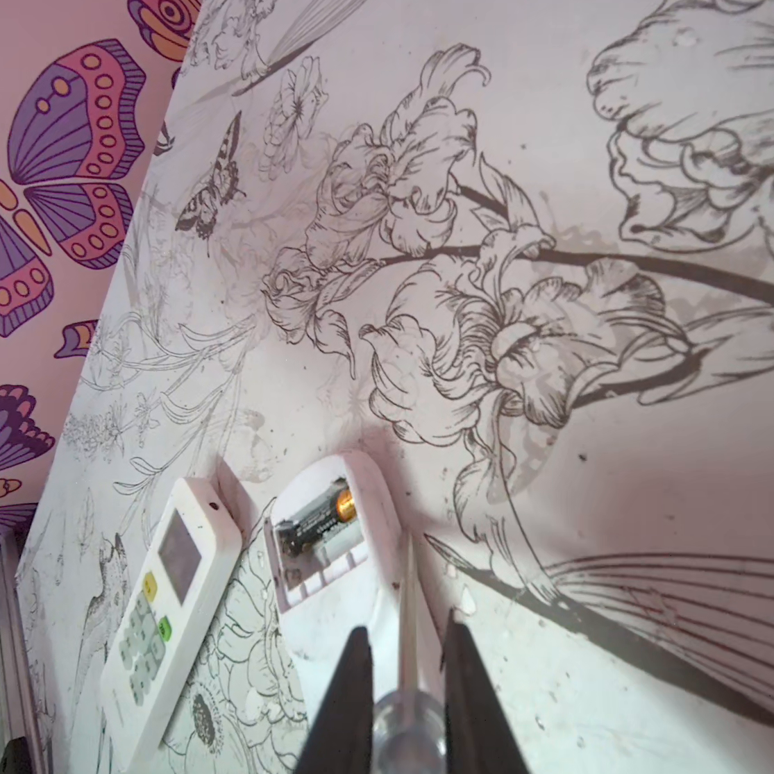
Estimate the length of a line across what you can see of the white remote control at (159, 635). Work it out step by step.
Real span ≈ 13.4 cm
Opposite edges: (114, 748), (216, 494)
Apparent span = √((216 - 114)² + (748 - 494)²) = 274 px
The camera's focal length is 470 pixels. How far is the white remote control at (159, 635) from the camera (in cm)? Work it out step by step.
Distance = focal length × real span / apparent span = 470 × 13.4 / 274 = 23.0 cm
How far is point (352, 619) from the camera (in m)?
0.149
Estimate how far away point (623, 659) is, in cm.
11.5
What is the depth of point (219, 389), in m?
0.261
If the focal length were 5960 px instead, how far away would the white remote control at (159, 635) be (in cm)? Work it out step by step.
Distance = focal length × real span / apparent span = 5960 × 13.4 / 274 = 291.5 cm
